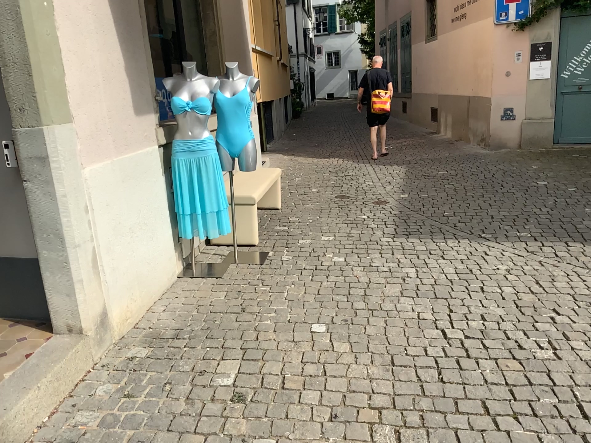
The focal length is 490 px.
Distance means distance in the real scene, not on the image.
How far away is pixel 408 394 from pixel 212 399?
912mm

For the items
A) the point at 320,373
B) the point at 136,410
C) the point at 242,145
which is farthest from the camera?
the point at 242,145

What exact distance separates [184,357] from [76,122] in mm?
1346

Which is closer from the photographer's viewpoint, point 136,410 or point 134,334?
point 136,410

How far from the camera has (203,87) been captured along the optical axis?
11.7 feet

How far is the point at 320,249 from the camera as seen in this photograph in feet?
14.1

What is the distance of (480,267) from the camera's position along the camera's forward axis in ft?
12.4

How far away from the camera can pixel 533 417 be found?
2.12 m

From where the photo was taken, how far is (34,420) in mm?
2070

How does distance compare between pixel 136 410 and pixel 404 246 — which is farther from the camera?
pixel 404 246

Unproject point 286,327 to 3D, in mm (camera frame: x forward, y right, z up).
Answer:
(2922, -25, -630)

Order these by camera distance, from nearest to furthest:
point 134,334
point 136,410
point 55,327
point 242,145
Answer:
point 136,410 → point 55,327 → point 134,334 → point 242,145

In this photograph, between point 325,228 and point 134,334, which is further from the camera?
point 325,228

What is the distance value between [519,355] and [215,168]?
2301 millimetres

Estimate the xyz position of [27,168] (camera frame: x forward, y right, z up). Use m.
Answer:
(2.41, -1.29, 0.26)

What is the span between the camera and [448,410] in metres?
2.17

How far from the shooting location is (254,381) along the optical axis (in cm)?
241

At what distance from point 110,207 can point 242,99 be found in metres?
1.42

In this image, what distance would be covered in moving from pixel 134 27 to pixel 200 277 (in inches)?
70.5

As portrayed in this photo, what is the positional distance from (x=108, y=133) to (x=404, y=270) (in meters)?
2.31

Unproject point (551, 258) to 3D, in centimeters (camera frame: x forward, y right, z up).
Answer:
(396, 211, -30)

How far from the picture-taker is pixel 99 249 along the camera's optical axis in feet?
8.87

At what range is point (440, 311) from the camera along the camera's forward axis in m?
3.08
